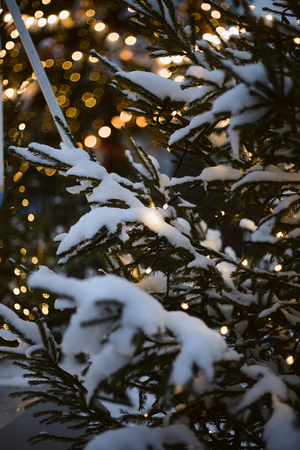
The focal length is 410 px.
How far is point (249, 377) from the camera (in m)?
0.785
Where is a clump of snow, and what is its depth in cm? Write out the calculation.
Pixel: (129, 326)
Endpoints: (28, 281), (235, 360)
Size in the image = √((235 - 28)² + (360 - 281)²) = 222 px
Actual size ≈ 33.0 cm
Distance from the camera = focal length · actual size / size in the image = 410 · 33.0 / 222 = 60.9 cm
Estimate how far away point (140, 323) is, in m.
0.589
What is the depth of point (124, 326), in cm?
60.5
